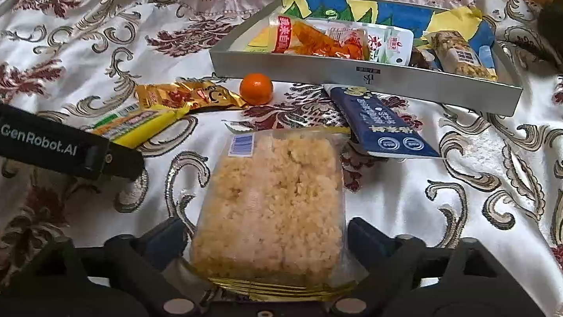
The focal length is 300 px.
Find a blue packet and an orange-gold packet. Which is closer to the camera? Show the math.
Blue packet: pixel (383, 134), depth ≈ 15.5 cm
Orange-gold packet: pixel (199, 95), depth ≈ 28.4 cm
Depths: 15.5 < 28.4
Closer to the camera: blue packet
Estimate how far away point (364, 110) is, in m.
0.188
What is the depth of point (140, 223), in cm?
16.2
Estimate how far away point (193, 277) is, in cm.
12.2
